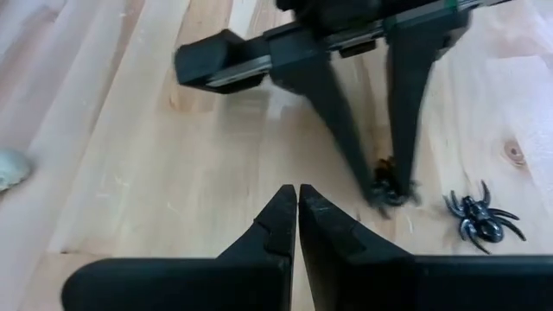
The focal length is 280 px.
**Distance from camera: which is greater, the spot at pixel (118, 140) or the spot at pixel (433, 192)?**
The spot at pixel (118, 140).

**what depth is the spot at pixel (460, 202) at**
About 13.8 cm.

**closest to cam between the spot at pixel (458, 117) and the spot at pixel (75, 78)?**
The spot at pixel (458, 117).

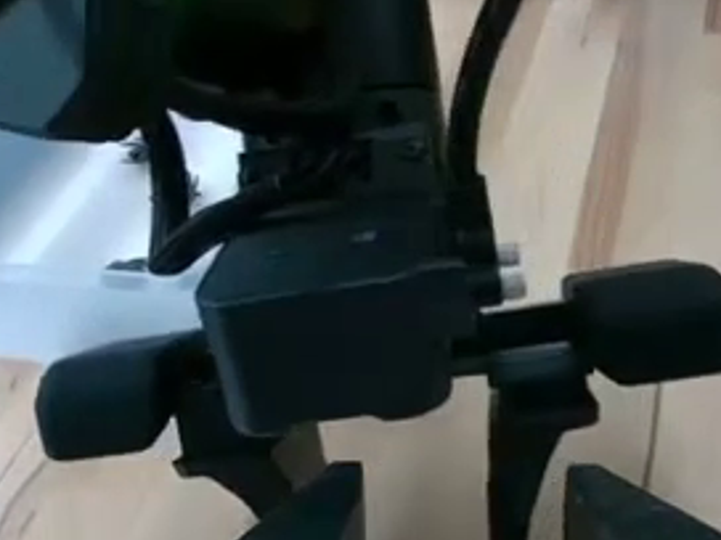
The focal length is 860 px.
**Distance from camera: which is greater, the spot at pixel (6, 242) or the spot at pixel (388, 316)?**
The spot at pixel (6, 242).

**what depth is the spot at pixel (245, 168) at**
About 22.2 cm.

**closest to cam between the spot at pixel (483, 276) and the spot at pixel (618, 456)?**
The spot at pixel (483, 276).

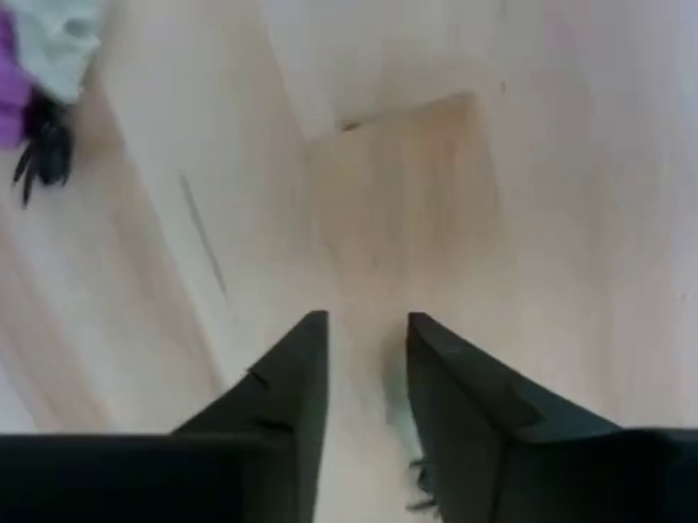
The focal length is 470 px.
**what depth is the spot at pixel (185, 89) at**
About 11.8 cm.

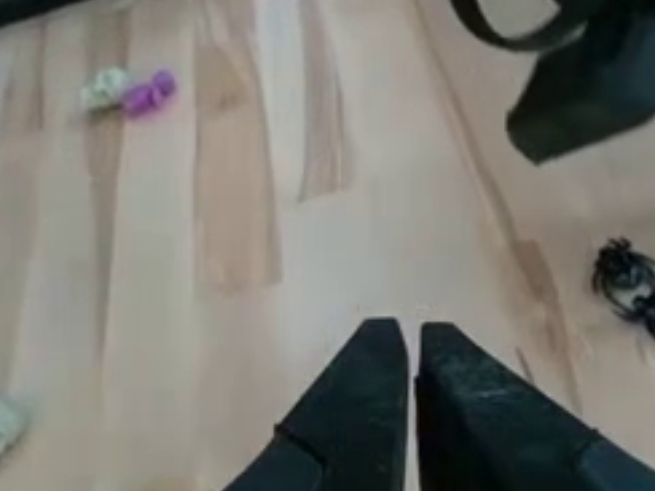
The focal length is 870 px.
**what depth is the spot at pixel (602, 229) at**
About 36.0 cm.

